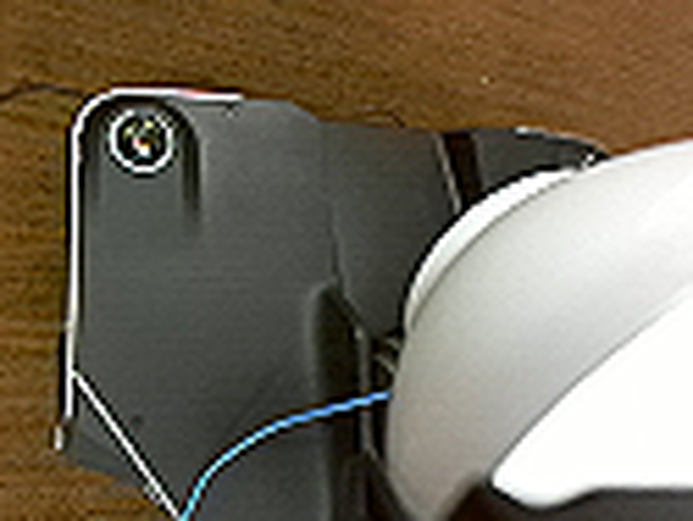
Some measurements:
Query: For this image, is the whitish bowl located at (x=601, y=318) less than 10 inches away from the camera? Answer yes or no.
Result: Yes
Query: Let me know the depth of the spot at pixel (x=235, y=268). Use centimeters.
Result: 43.5
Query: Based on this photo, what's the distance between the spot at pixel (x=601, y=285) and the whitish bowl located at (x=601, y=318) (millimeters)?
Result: 11
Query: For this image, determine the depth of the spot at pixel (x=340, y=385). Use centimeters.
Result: 42.0
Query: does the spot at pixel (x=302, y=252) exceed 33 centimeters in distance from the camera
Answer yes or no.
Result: Yes
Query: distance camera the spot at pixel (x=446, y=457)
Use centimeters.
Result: 15.7
